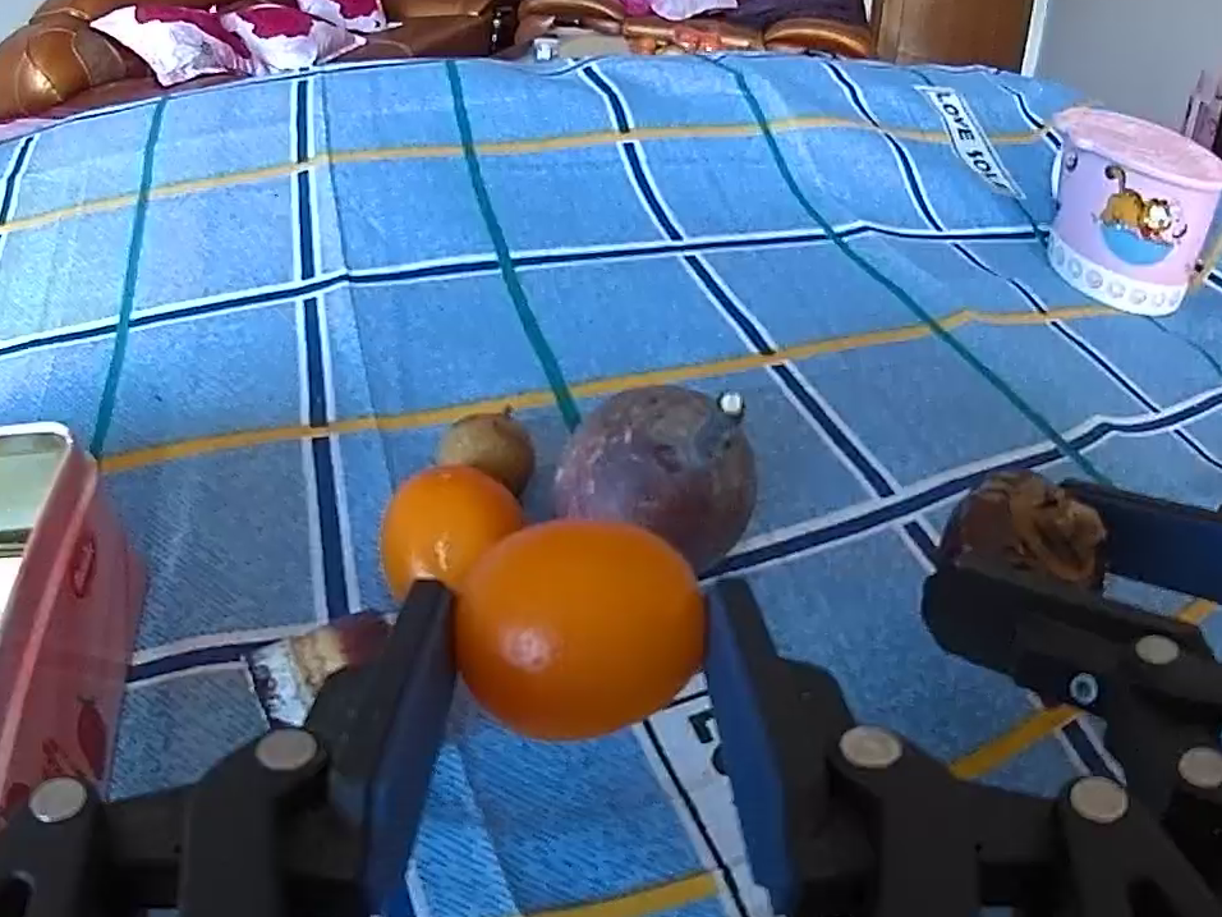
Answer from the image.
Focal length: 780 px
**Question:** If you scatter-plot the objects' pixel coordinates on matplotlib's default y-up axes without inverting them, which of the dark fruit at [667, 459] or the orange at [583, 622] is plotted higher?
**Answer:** the orange

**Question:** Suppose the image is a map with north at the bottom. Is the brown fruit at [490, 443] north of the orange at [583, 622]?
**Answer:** no

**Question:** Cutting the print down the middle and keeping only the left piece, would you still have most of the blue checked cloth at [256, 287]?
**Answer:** yes

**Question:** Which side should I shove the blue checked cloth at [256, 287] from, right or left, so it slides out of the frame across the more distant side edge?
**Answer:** left

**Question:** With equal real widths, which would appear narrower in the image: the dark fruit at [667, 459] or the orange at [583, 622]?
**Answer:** the dark fruit

